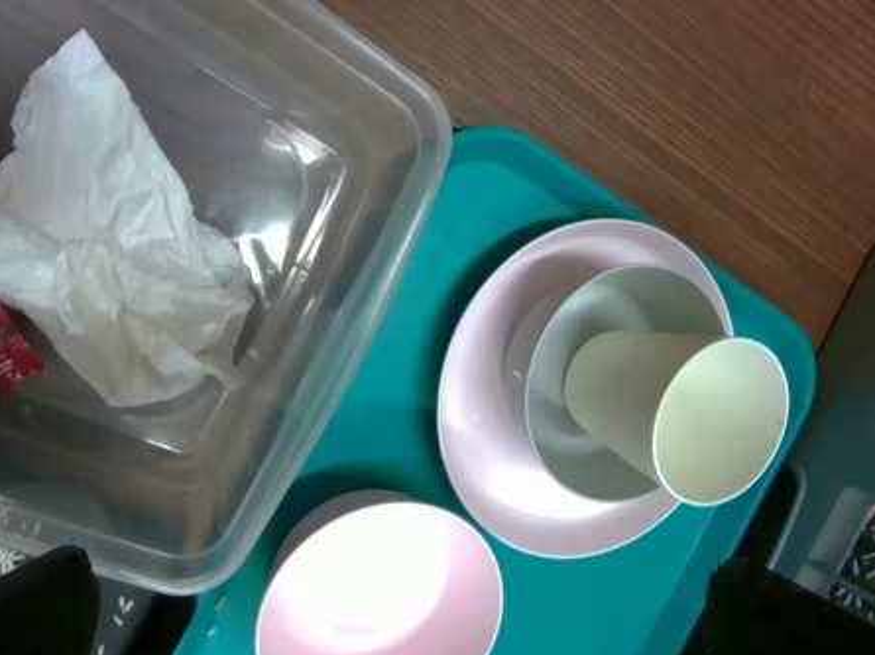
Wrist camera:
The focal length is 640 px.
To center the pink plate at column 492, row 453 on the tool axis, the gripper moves 47 mm to the right and 127 mm down.
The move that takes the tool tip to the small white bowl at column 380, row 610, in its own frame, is 13 mm to the left, 199 mm down and 175 mm forward.
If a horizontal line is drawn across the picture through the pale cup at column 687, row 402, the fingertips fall below it.
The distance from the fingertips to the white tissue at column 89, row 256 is 202 mm.
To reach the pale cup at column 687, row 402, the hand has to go right.
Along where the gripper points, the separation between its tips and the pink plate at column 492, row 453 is 217 mm.
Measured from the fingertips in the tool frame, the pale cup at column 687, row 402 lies 122 mm to the right, 67 mm down and 168 mm forward.
